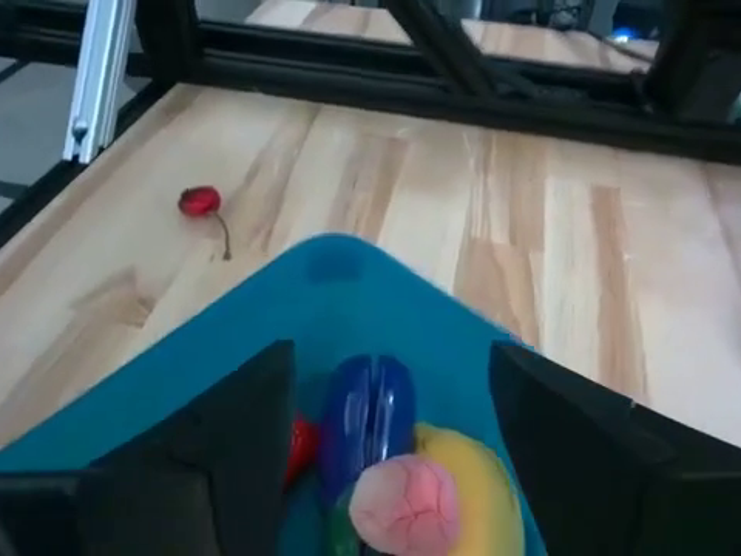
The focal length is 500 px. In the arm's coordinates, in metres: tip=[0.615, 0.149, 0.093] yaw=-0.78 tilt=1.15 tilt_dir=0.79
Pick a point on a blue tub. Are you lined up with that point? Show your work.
Blue tub: pixel (335, 298)
Spot straight below the gripper: (396, 453)
Offset right in the image ≈ -0.019 m
Offset up in the image ≈ 0.064 m
Image right, in the arm's axes = (cos(yaw), sin(yaw)) = (cos(-0.78), sin(-0.78)) = (0.711, -0.703)
Image up, in the arm's axes = (-sin(yaw), cos(yaw)) = (0.703, 0.711)
Move = offset right × image right + offset up × image up = -0.019 × (0.711, -0.703) + 0.064 × (0.703, 0.711) = (0.031, 0.059) m
Target = tip + move = (0.615, 0.149) + (0.031, 0.059) = (0.646, 0.208) m
Length of the move = √(0.031² + 0.059²) = 0.067 m
Lined up (within 0.02 m)? 0.067 ≥ 0.02, so no
